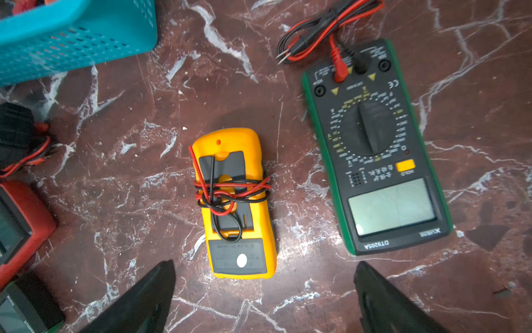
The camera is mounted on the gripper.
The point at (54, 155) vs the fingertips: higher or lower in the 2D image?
higher
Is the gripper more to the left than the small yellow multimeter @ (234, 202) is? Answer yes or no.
no
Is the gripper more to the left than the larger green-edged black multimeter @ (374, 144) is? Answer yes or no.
yes
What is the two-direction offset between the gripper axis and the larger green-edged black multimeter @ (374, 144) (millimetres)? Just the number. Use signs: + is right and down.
(95, -30)
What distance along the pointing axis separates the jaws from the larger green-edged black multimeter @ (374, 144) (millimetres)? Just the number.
88
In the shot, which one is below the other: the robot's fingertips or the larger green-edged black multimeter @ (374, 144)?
the robot's fingertips
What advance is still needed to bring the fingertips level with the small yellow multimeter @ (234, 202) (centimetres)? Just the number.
7.7
